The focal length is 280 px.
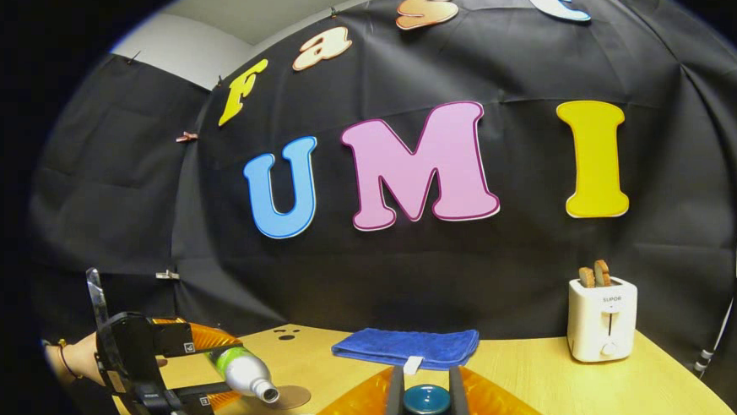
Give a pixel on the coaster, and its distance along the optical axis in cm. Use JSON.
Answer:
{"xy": [293, 397], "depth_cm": 38.1}

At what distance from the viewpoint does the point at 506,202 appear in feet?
1.816

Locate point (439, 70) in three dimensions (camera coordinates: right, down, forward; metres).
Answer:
(0.176, -0.463, 0.682)

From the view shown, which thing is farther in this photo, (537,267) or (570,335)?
(537,267)

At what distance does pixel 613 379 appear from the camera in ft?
0.685

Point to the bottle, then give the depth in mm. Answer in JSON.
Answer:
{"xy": [246, 371], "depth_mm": 247}

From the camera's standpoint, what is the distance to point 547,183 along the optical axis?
0.506 metres

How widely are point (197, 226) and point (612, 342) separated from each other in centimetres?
156.7

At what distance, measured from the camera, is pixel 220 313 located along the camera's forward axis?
1042mm

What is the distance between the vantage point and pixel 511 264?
549mm

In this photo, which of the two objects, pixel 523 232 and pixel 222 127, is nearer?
pixel 523 232

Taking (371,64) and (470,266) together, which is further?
(371,64)

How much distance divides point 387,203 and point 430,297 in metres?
0.300

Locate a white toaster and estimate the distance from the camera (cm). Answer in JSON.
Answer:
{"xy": [600, 319], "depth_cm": 28.7}

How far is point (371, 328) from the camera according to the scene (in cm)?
74.6

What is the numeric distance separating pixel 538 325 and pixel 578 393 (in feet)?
0.990

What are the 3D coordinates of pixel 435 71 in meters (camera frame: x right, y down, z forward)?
(0.165, -0.462, 0.688)

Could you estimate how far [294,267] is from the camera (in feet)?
2.859

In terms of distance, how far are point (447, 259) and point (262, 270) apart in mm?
688

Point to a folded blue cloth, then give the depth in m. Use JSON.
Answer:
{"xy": [406, 347], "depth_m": 0.573}

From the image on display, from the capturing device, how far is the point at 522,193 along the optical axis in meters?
0.535
